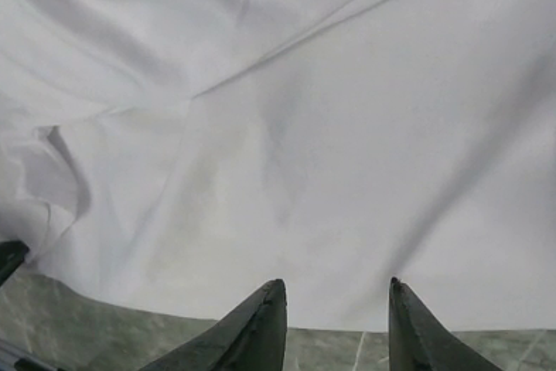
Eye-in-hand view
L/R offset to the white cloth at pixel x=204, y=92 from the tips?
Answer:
Left: 6.6 centimeters.
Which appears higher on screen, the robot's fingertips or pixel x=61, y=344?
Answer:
The robot's fingertips.
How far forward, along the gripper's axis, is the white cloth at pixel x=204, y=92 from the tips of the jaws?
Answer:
~13.1 centimeters.
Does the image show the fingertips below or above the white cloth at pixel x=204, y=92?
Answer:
Below.
